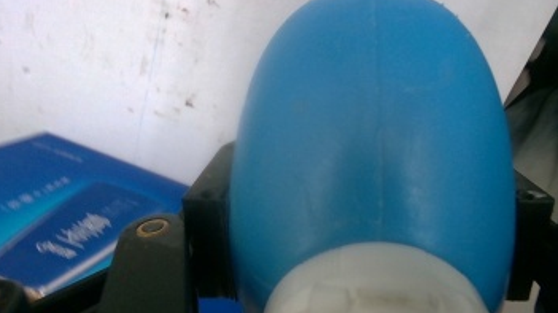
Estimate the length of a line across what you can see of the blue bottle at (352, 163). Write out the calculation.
Physical size ≈ 6.0 cm
Opposite edges: (234, 163), (511, 163)
Apparent size = 511 − 234 = 277 px
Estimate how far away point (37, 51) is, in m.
0.308
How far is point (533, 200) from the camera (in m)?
0.076
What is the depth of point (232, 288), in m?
0.081
